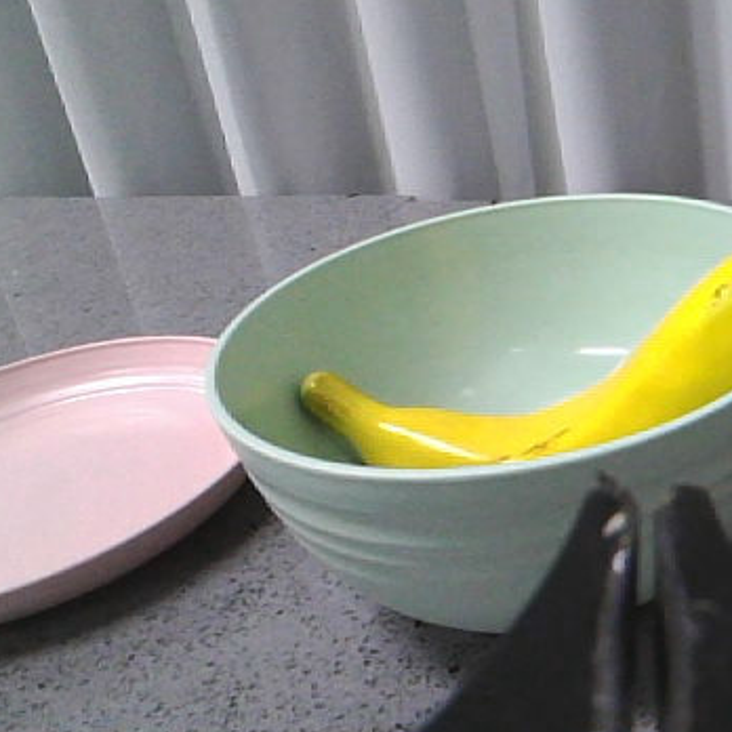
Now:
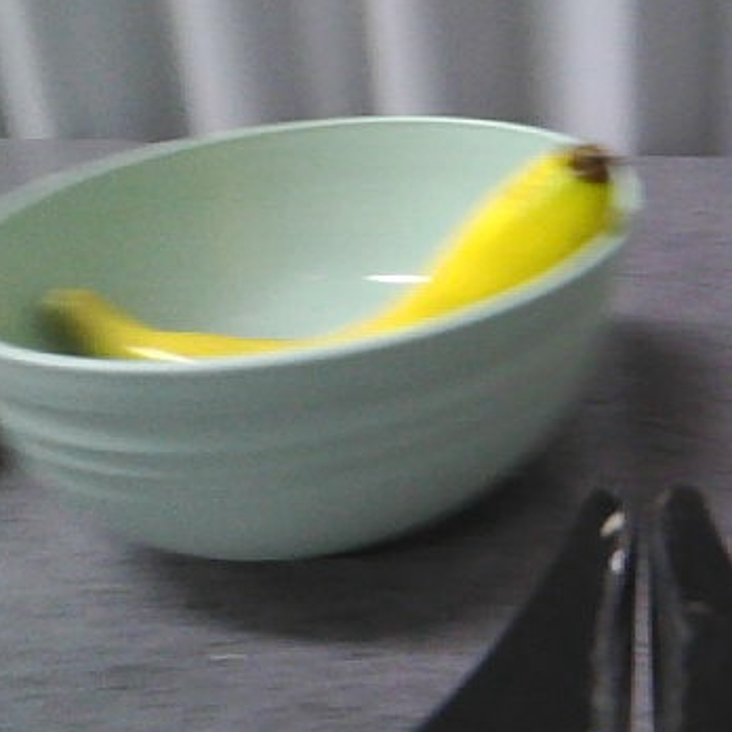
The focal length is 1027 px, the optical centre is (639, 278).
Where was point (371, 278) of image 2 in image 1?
[578, 351]
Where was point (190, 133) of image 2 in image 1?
[387, 186]
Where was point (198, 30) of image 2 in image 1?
[393, 92]
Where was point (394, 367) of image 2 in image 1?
[620, 468]
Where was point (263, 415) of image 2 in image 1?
[505, 514]
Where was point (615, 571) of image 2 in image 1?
on the gripper
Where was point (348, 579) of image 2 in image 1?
hidden
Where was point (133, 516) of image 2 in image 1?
[386, 596]
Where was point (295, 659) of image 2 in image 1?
hidden
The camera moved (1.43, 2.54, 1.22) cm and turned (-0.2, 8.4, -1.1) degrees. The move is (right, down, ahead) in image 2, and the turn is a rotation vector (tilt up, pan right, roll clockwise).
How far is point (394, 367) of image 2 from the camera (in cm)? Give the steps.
In image 1: (620, 468)
Lens distortion: small
Without the rotation = (620, 468) rotated by (0.2, -8.4, 1.1) degrees = (464, 465)
Disparity in y = 465 - 367 = 98 px
Pixels from centre = 465 - 278 = 187 px
Depth = (focal length * move down - pixels from centre * move ahead) / disparity = (1027 * 2.54 - 187 * 1.22) / 98 = (2608.58 - 228.14) / 98 = 2380.44 / 98 = 24.3 cm
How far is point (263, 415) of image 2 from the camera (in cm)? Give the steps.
In image 1: (505, 514)
Lens distortion: small
Without the rotation = (505, 514) rotated by (0.2, -8.4, 1.1) degrees = (343, 513)
Disparity in y = 513 - 415 = 98 px
Pixels from centre = 513 - 278 = 235 px
Depth = (focal length * move down - pixels from centre * move ahead) / disparity = (1027 * 2.54 - 235 * 1.22) / 98 = (2608.58 - 286.7) / 98 = 2321.88 / 98 = 23.7 cm
